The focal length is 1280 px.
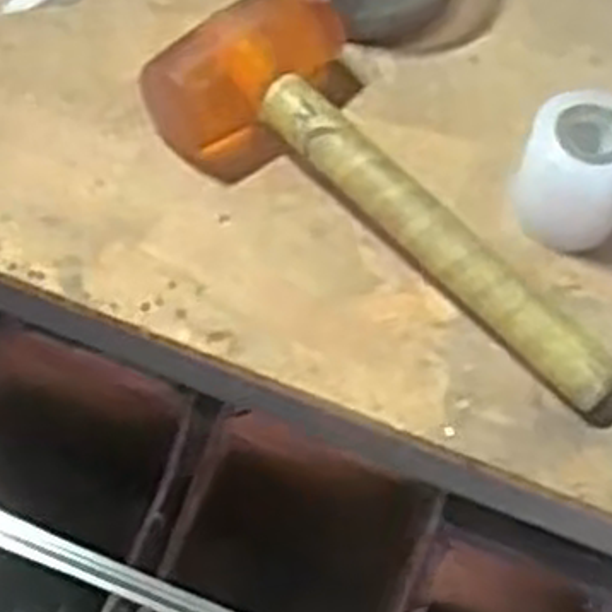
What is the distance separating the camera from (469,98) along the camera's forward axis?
2.427 ft

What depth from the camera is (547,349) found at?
0.620 metres

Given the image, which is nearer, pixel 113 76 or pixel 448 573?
pixel 113 76

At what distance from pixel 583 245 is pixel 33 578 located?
0.325 meters

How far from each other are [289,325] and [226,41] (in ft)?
0.517

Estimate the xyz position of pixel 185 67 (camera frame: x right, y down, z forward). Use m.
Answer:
(-0.062, -0.123, 0.659)

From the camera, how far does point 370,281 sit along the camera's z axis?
2.189 feet

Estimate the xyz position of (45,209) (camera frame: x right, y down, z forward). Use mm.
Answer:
(-140, -52, 684)

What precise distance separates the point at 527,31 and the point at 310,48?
0.143 metres

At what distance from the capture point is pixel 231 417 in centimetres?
107.6

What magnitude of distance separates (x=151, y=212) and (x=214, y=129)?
5.6cm

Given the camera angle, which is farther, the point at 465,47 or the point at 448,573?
the point at 448,573

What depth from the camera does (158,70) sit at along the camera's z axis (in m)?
0.663

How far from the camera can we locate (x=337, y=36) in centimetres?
70.6

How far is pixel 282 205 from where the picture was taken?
690 millimetres

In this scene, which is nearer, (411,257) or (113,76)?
(411,257)

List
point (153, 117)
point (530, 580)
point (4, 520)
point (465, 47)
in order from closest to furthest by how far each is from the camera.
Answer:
1. point (4, 520)
2. point (153, 117)
3. point (465, 47)
4. point (530, 580)

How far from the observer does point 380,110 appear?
728mm

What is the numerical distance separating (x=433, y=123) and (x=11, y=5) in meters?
0.262

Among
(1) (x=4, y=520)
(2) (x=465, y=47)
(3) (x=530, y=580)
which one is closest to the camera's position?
(1) (x=4, y=520)

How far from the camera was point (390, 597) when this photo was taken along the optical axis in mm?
1121

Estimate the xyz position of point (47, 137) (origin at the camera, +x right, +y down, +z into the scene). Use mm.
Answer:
(-144, -93, 706)

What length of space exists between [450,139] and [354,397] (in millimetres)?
170
